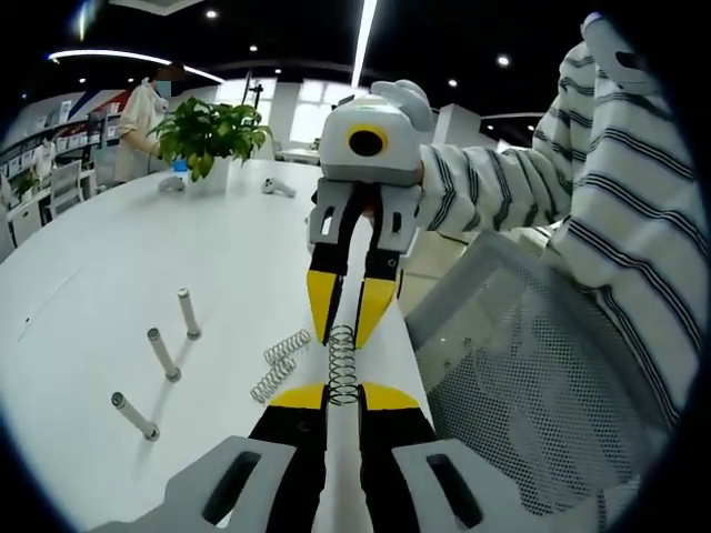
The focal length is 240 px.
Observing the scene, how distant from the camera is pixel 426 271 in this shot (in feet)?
7.957

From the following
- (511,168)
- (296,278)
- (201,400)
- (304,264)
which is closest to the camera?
(201,400)

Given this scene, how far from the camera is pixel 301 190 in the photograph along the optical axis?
33.74 inches

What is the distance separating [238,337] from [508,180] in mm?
374

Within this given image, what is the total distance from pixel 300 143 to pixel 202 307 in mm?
5206

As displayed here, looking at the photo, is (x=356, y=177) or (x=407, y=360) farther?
(x=407, y=360)

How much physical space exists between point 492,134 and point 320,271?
5994 millimetres

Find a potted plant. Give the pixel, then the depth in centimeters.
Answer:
(212, 127), 48.0 centimeters

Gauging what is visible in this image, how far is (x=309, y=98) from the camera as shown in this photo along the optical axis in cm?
409.6

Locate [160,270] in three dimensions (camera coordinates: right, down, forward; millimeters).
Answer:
(-293, -9, 276)

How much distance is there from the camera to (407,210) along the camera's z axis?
0.555ft

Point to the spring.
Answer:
(342,362)

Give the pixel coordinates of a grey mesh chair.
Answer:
(522, 368)

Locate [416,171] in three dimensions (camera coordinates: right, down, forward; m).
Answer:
(0.050, -0.079, 0.160)

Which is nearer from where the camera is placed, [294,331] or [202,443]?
[202,443]

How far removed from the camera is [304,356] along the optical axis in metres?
0.226

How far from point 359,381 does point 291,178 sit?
3.523 ft

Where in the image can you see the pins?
[162, 353]

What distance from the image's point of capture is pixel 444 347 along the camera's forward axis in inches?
10.63

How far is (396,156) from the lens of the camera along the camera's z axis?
14.8 cm

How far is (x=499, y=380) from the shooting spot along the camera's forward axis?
19.3 cm
